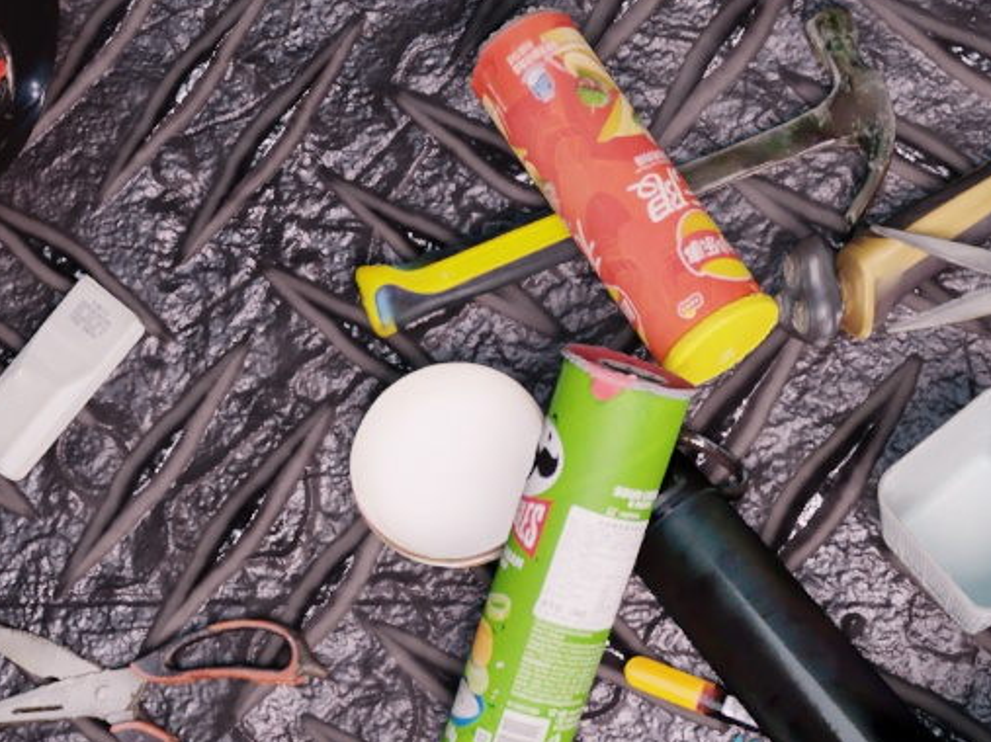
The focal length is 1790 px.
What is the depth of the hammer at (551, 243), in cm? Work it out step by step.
Opposite edges: (377, 335), (870, 60)
Actual span parallel to the image plane ≈ 32.5 cm
Apparent span = √((870 - 377)² + (335 - 60)²) = 565 px
Distance = focal length × actual span / apparent span = 1790 × 32.5 / 565 = 103.0 cm
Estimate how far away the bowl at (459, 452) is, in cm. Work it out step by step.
Opposite edges: (450, 362), (450, 568)
Actual span parallel to the image plane ≈ 11.5 cm
Apparent span = 568 - 362 = 206 px
Distance = focal length × actual span / apparent span = 1790 × 11.5 / 206 = 99.9 cm
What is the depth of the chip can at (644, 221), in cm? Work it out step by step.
Opposite edges: (498, 29), (737, 362)
Actual span parallel to the image plane ≈ 22.4 cm
Apparent span = √((737 - 498)² + (362 - 29)²) = 410 px
Distance = focal length × actual span / apparent span = 1790 × 22.4 / 410 = 97.8 cm
